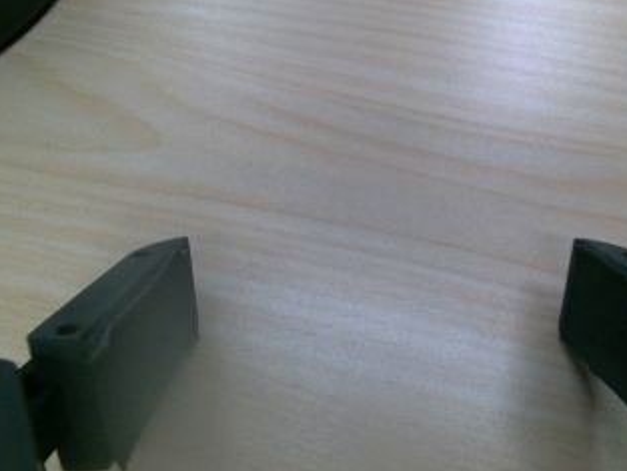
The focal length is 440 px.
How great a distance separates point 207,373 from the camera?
0.125 m

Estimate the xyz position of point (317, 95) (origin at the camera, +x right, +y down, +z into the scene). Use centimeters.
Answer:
(0.2, -5.4, 16.7)

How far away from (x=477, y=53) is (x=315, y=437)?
0.154 metres

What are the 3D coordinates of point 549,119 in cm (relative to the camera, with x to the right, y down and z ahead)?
(8.7, -4.3, 15.5)

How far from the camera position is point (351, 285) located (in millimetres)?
133

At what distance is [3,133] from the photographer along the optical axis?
0.550 ft

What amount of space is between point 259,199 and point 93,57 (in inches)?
3.95

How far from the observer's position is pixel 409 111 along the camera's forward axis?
16.0 centimetres

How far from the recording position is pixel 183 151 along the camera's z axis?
15.9 cm

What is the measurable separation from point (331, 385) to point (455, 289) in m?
0.047

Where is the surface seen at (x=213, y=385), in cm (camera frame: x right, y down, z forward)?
(-2.8, 4.2, 12.4)

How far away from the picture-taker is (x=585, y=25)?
0.176 m

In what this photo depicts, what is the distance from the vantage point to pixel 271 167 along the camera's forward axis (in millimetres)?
153

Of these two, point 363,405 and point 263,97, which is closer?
point 363,405

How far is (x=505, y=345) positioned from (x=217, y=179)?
0.107 metres

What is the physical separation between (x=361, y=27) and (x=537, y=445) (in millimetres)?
165

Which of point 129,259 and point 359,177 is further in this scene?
point 359,177

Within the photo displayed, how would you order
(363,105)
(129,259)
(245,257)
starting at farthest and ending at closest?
(363,105)
(245,257)
(129,259)

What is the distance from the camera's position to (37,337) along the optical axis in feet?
0.206

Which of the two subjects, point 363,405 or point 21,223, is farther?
point 21,223

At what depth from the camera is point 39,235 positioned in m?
0.148

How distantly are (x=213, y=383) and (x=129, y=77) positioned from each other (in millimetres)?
125

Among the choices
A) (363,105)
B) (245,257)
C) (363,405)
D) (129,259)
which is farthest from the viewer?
(363,105)
